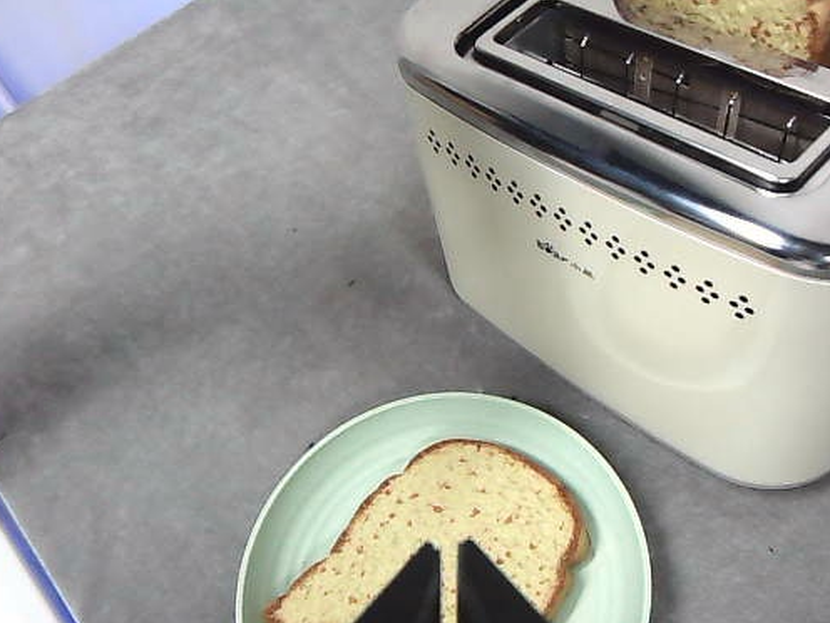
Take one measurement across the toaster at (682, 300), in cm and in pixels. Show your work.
Actual size ~ 19.4 cm
Edge pixels: (682, 32), (682, 454)
Size in the image = 454 - 32 = 422 px
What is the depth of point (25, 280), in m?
0.567
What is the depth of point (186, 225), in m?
0.571
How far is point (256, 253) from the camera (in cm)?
54.2
